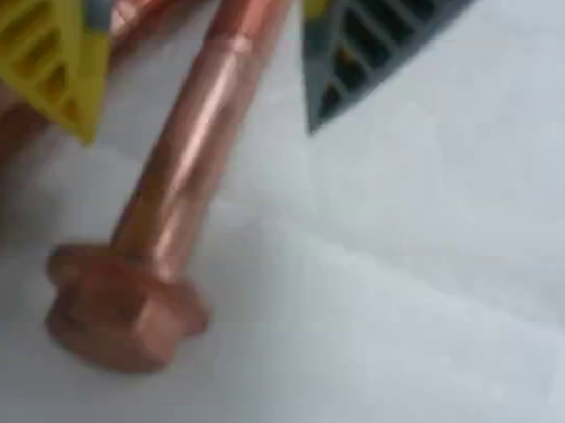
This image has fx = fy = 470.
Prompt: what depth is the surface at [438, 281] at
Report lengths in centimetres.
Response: 14.0 cm

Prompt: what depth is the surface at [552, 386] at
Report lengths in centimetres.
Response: 14.8 cm

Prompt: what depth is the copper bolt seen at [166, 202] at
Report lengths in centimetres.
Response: 12.0 cm

